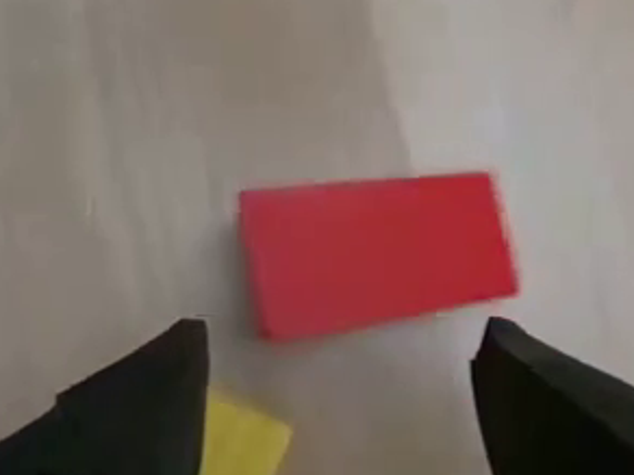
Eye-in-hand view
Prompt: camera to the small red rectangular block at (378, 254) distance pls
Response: Roughly 14.5 centimeters

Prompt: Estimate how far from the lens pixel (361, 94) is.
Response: Roughly 16.7 centimeters

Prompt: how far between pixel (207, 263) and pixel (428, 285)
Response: Roughly 4.9 centimeters

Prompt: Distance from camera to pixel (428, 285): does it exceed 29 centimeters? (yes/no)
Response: No

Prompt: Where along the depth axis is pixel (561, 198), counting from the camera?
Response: Roughly 16.6 centimeters

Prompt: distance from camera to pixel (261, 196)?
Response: Roughly 13.8 centimeters

